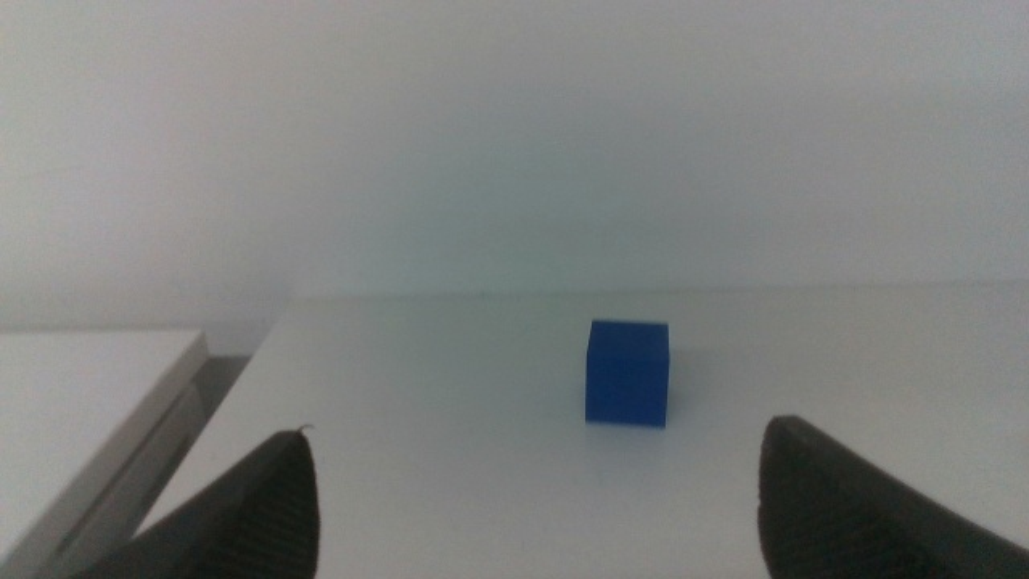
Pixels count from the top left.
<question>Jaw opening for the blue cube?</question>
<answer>51 mm</answer>
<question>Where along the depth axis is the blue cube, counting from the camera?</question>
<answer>448 mm</answer>
